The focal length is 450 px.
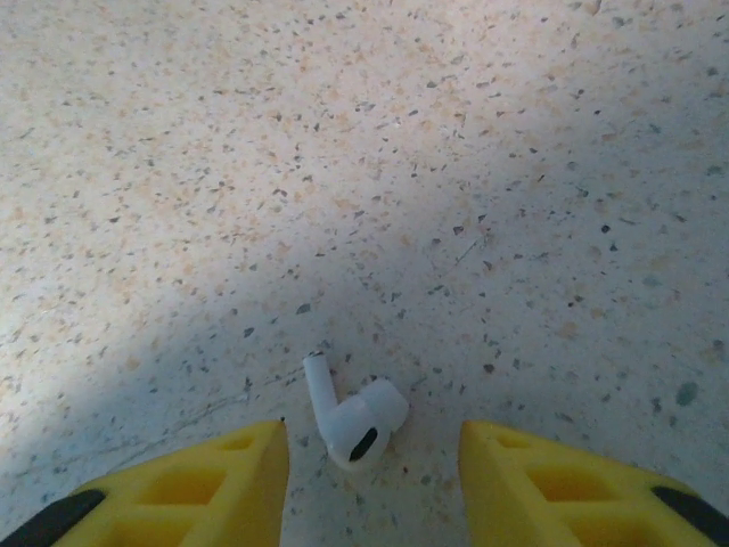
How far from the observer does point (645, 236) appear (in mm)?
108

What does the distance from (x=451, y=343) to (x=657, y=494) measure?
58 mm

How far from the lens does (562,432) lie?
0.327 ft

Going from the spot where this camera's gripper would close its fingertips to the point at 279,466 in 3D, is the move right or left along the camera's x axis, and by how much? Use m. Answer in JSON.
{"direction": "left", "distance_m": 0.018}

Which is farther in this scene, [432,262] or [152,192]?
[152,192]

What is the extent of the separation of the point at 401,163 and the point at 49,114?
0.588ft

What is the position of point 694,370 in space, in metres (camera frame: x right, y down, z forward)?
(0.071, 0.020, 0.096)

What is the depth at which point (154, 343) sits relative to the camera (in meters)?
0.144

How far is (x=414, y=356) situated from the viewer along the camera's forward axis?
0.116m

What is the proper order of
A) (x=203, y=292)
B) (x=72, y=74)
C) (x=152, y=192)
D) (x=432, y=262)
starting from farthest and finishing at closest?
(x=72, y=74) → (x=152, y=192) → (x=203, y=292) → (x=432, y=262)

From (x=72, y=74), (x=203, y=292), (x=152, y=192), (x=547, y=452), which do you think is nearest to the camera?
(x=547, y=452)

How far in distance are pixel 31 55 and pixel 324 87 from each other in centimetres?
18.2

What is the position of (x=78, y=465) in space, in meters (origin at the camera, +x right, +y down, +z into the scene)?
(-0.090, 0.058, 0.138)

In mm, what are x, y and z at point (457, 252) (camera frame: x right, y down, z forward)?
(25, -7, 122)

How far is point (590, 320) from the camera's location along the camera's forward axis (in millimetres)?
106

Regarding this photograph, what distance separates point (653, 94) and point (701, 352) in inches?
2.75

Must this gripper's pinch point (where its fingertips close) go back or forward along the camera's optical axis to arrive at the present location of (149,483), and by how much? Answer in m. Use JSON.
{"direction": "back", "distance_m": 0.027}

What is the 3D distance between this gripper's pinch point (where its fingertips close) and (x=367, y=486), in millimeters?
23

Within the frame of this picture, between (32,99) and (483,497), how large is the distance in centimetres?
26.2

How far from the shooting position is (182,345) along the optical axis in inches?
5.51

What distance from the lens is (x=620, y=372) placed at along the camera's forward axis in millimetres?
100

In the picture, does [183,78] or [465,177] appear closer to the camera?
[465,177]

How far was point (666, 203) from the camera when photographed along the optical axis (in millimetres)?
109

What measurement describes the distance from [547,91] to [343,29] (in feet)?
0.263

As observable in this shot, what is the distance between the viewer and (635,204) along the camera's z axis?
0.364 ft

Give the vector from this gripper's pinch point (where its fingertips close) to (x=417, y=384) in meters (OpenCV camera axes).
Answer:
(0.012, -0.008, 0.020)
